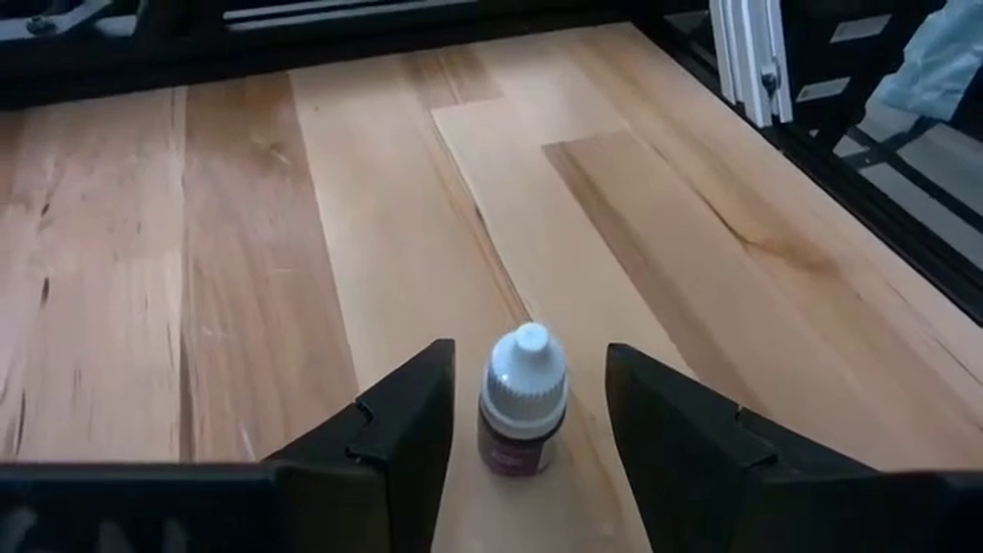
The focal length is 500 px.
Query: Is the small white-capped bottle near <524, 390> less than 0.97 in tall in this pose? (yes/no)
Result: No.
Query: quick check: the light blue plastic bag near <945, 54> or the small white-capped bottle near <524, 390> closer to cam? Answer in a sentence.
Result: In the depth comparison of the light blue plastic bag near <945, 54> and the small white-capped bottle near <524, 390>, the closer one is the small white-capped bottle.
